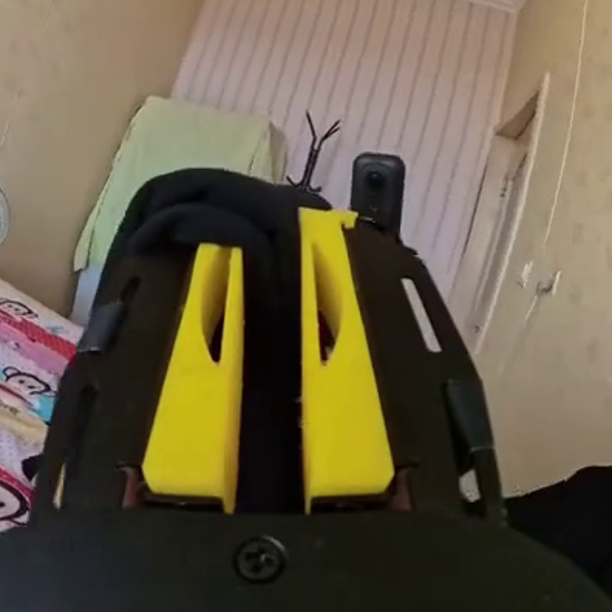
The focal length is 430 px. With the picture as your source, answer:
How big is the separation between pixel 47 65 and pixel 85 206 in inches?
32.64

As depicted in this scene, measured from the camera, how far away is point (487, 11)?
6.667 ft

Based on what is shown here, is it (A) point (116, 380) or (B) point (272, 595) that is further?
(A) point (116, 380)

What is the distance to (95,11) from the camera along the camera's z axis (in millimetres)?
1573

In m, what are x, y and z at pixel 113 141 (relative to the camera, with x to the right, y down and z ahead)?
(-1.066, -0.879, 2.136)

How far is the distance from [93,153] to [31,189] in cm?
43.2

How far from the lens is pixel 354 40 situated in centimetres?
218.8

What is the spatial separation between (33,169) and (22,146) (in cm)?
13.6

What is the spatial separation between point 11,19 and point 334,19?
1763 millimetres

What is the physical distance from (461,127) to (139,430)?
2515mm

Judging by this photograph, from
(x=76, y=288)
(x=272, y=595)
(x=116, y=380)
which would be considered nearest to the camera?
(x=272, y=595)

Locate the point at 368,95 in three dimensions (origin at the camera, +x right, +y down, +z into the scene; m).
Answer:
(0.367, -1.167, 2.240)

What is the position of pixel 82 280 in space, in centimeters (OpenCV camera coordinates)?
(-123.5, -10.7, 223.1)

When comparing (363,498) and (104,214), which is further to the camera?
(104,214)

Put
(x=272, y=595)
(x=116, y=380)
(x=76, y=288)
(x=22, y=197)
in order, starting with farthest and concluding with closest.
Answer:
1. (x=76, y=288)
2. (x=22, y=197)
3. (x=116, y=380)
4. (x=272, y=595)

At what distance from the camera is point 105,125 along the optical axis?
2.030 metres

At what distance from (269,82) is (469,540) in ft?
8.595

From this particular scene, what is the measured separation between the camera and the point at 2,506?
0.639 m

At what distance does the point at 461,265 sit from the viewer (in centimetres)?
232.7

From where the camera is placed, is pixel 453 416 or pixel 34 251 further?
pixel 34 251

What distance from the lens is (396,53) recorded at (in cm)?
216.5

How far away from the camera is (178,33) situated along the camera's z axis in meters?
2.206

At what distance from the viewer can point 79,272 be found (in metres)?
2.248
